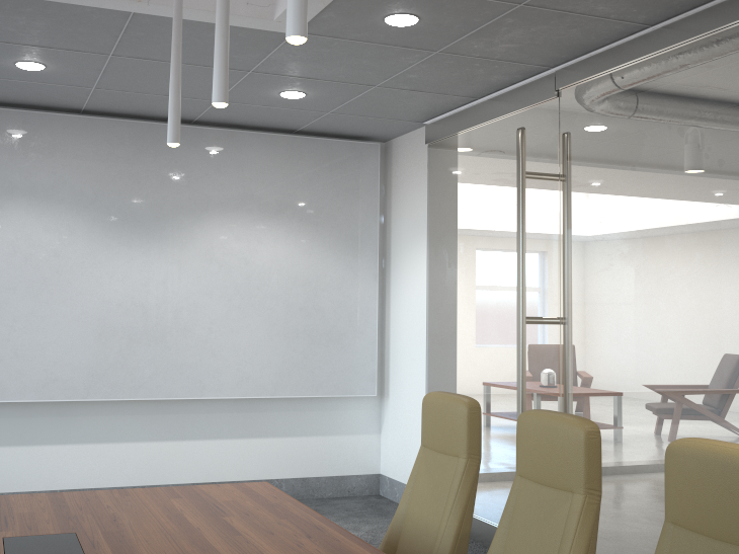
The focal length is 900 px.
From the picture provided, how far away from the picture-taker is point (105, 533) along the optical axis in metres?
3.45

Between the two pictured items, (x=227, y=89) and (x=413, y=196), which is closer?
(x=227, y=89)

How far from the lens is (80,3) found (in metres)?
4.99

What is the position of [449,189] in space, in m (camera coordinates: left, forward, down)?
(-0.69, 7.74, -0.75)

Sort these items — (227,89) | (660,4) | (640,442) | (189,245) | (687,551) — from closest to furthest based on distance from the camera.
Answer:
(687,551)
(227,89)
(660,4)
(640,442)
(189,245)

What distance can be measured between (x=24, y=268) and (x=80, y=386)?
43.5 inches

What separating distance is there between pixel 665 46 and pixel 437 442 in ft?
9.29

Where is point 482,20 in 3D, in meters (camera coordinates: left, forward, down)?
(-0.67, 5.31, -1.52)

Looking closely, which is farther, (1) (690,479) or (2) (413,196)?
(2) (413,196)

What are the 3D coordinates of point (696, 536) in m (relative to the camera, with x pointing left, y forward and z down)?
(-0.93, 2.65, 0.74)

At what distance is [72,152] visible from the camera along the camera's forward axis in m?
7.65

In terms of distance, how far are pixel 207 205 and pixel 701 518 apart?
6138mm

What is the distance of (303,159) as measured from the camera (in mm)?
8505

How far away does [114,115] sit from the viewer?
796cm

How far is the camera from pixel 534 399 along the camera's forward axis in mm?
6523

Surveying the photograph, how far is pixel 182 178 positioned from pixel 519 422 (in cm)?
527

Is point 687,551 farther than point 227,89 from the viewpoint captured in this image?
No

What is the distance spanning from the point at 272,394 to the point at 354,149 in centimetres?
248

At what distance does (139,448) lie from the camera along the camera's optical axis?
8006mm

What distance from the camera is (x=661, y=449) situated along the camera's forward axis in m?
5.34

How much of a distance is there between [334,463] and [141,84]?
407 cm

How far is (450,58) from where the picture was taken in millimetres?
6089

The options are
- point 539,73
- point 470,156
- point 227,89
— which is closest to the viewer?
point 227,89
